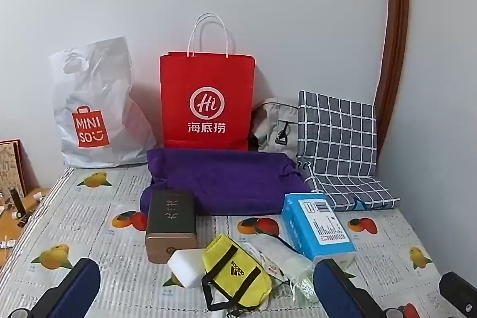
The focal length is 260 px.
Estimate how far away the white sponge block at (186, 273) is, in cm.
35.3
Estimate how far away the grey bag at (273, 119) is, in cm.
69.5
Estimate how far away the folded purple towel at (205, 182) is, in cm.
58.6
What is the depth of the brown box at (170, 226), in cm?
40.9
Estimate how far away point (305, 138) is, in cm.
58.9
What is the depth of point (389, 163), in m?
0.723
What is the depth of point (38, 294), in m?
0.321
